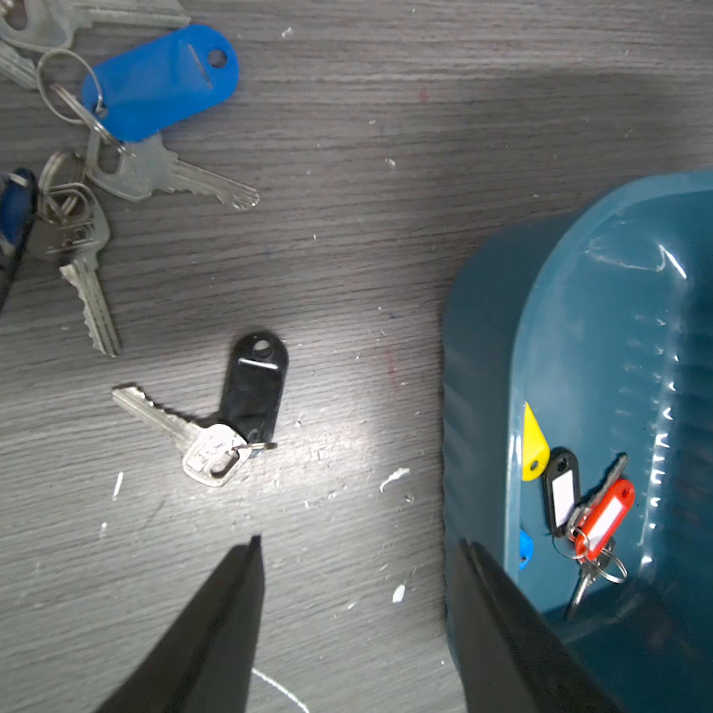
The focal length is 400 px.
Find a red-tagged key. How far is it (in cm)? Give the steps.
Position in the image: (598, 526)
Endpoints: (578, 555), (628, 480)
Size in the image = sqrt((628 - 578)^2 + (555 - 480)^2) = 90 px
Physical size ≈ 4.7 cm
Depth = focal length * physical size / size in the image = 400 * 4.7 / 90 = 20.9 cm
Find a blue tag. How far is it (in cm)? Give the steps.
Position in the image: (174, 75)
Endpoints: (104, 109), (233, 48)
Size in the image = sqrt((233 - 104)^2 + (109 - 48)^2) = 143 px
Physical size ≈ 4.4 cm
Depth = focal length * physical size / size in the image = 400 * 4.4 / 143 = 12.3 cm
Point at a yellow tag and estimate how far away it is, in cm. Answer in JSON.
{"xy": [535, 449], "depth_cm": 19.6}
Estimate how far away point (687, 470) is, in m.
0.22
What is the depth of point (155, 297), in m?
0.14
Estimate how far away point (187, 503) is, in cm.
15.8
